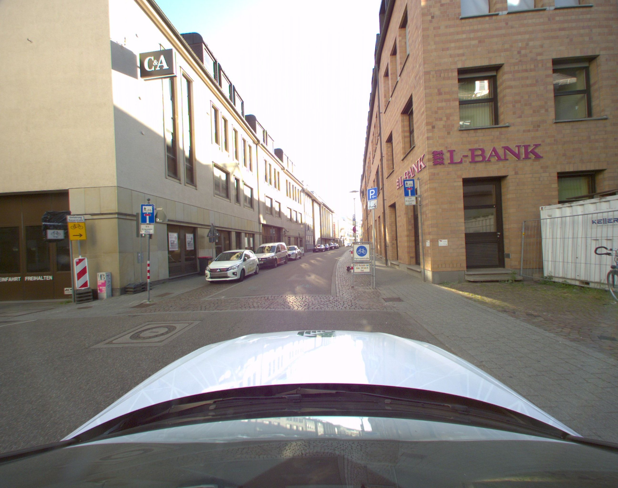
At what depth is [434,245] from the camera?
8.01 meters

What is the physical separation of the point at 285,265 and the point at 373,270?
724 cm

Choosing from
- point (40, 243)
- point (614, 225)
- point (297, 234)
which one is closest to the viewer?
point (614, 225)

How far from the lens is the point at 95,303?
7.76 m

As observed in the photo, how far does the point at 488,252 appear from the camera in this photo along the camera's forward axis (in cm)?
823

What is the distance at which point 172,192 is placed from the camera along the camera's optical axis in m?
11.4

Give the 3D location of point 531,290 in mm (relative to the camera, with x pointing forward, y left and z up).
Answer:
(6368, -6015, -1292)

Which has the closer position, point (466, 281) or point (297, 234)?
point (466, 281)

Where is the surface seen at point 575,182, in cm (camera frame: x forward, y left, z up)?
(816, -925, 208)

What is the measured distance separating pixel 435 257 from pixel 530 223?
3235mm

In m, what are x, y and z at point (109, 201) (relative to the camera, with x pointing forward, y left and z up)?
(8.50, 7.51, 1.50)

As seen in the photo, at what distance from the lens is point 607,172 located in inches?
299

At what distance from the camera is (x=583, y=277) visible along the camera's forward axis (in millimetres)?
6180

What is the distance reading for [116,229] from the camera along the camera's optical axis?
334 inches

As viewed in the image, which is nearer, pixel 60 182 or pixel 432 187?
pixel 432 187

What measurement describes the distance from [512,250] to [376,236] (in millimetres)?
14652

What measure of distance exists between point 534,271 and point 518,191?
268 cm

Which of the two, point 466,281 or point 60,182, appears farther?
point 60,182

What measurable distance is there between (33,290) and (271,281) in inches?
363

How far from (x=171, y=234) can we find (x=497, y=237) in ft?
45.6

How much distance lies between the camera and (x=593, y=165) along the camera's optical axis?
763 centimetres

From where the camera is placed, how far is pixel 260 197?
78.4 feet

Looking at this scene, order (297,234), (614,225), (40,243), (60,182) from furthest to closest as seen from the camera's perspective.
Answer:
(297,234)
(60,182)
(40,243)
(614,225)
